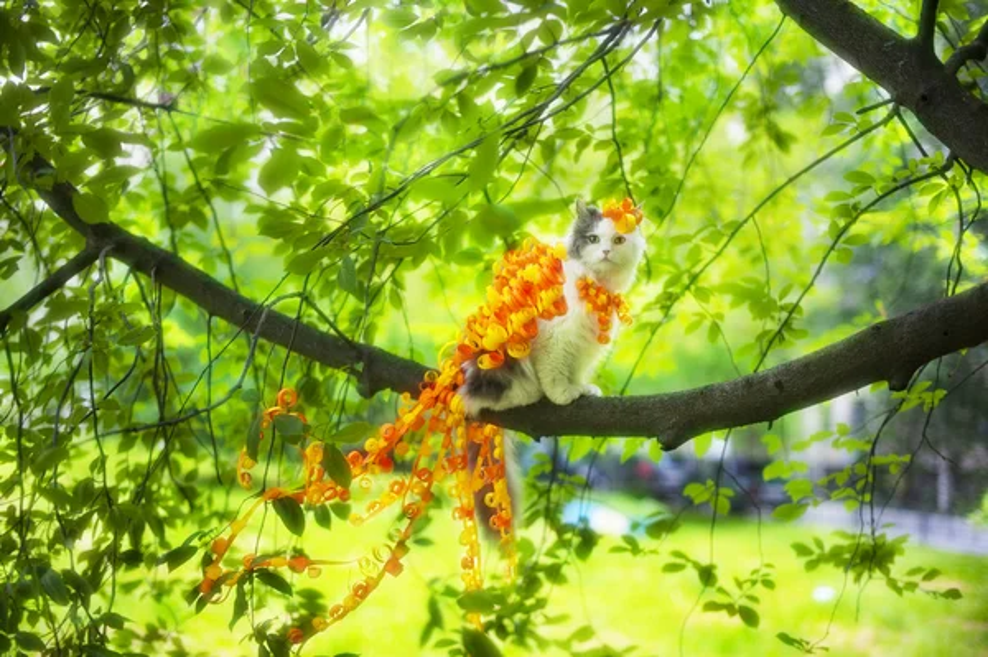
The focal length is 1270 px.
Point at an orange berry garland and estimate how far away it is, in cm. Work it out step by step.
Position in the image: (427, 453)
Opposite edges: (219, 601), (585, 279)
Span in the image = √((585 − 219)² + (601 − 279)²) = 487 px
Actual span ≈ 72.4 cm
Distance from the camera = focal length × actual span ÷ span in the image = 1270 × 72.4 ÷ 487 = 188.8 cm
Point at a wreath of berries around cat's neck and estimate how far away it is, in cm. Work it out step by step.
Position in the image: (603, 307)
Opposite edges: (582, 277), (624, 325)
Span in the image = √((624 − 582)² + (325 − 277)²) = 64 px
Actual span ≈ 9.8 cm
Distance from the camera = focal length × actual span ÷ span in the image = 1270 × 9.8 ÷ 64 = 194.5 cm
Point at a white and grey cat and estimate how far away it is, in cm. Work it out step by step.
Position in the image: (567, 331)
Opposite edges: (476, 415), (636, 228)
Span in the image = √((636 − 476)² + (415 − 228)²) = 246 px
Actual span ≈ 38.0 cm
Distance from the camera = focal length × actual span ÷ span in the image = 1270 × 38.0 ÷ 246 = 196.2 cm
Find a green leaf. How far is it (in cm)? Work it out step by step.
Position in the image: (224, 137)
Opposite edges: (190, 144), (259, 129)
Span in the image = √((259 − 190)² + (144 − 129)²) = 71 px
Actual span ≈ 8.4 cm
Distance from the camera = focal length × actual span ÷ span in the image = 1270 × 8.4 ÷ 71 = 150.3 cm
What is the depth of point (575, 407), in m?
1.872
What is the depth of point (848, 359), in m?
1.632
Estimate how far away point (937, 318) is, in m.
1.595
